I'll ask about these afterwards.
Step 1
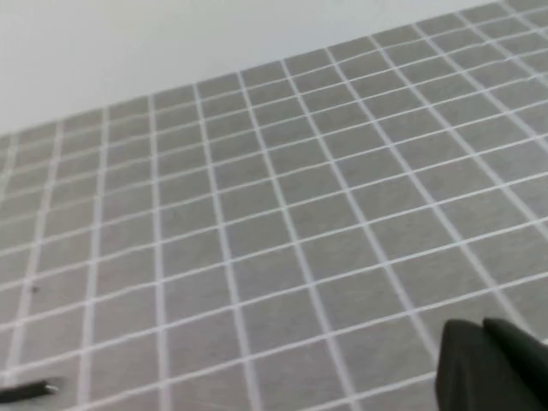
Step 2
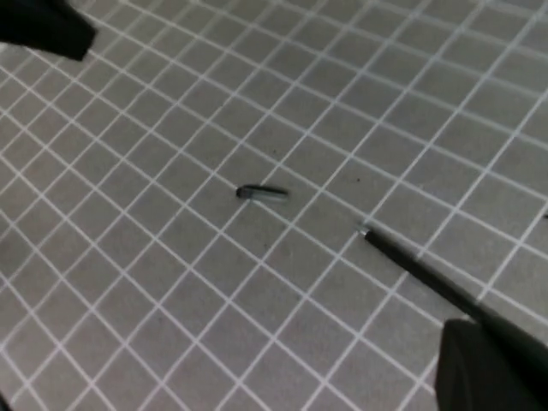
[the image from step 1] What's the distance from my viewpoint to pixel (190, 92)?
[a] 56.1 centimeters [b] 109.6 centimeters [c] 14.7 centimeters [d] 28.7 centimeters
[a] 56.1 centimeters
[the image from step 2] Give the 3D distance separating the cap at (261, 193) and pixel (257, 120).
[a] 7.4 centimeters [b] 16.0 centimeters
[a] 7.4 centimeters
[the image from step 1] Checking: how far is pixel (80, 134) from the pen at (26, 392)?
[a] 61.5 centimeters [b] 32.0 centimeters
[b] 32.0 centimeters
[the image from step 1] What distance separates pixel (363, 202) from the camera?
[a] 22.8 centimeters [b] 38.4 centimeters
[b] 38.4 centimeters
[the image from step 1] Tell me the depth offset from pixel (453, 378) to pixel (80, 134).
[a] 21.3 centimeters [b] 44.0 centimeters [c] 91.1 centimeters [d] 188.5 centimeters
[b] 44.0 centimeters
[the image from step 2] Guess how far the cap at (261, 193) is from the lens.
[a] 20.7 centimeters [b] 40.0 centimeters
[b] 40.0 centimeters
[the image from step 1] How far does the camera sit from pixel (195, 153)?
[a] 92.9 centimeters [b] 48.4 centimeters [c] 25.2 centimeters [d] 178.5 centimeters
[b] 48.4 centimeters
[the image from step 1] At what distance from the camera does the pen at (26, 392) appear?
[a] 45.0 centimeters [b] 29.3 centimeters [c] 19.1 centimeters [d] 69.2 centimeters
[b] 29.3 centimeters
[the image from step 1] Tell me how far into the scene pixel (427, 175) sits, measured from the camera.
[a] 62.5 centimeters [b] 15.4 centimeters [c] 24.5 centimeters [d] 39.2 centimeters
[d] 39.2 centimeters
